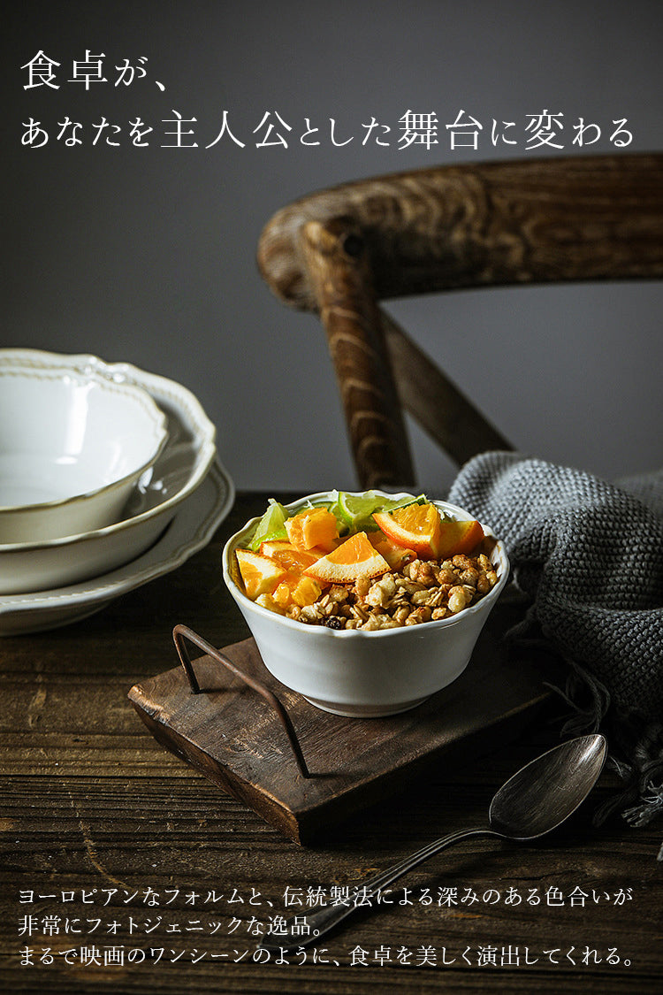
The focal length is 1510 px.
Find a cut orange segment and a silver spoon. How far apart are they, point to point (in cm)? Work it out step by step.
Cut orange segment: at (349, 562), depth ≈ 70.2 cm
Silver spoon: at (505, 820), depth ≈ 66.6 cm
Difference in the image plane ≈ 13.2 cm
Depth difference = 70.2 - 66.6 = 3.6 cm
Straight-line distance = √(difference in the image plane² + depth difference²) = √(13.2² + 3.6²) = 13.7 cm
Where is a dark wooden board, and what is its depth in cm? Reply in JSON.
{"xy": [329, 738], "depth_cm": 69.7}
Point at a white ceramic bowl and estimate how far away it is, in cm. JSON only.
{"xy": [366, 654], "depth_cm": 67.2}
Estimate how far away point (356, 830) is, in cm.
67.4
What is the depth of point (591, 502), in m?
0.799
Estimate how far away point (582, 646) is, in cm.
74.5
